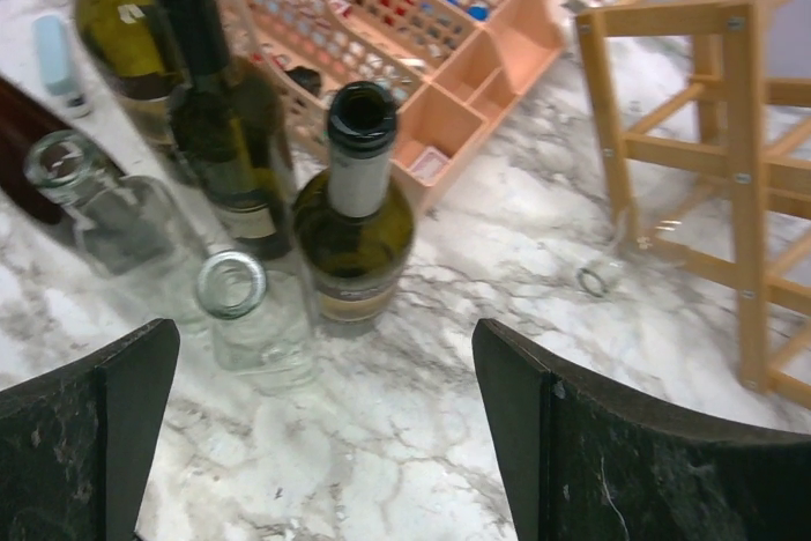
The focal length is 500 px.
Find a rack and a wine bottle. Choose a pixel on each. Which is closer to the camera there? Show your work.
Rack: at (744, 168), depth ≈ 32.8 cm
Wine bottle: at (354, 212), depth ≈ 24.3 cm
Depths: 24.3 < 32.8
Closer: wine bottle
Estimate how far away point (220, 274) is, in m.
0.198
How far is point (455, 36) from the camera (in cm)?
48.3
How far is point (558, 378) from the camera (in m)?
0.095
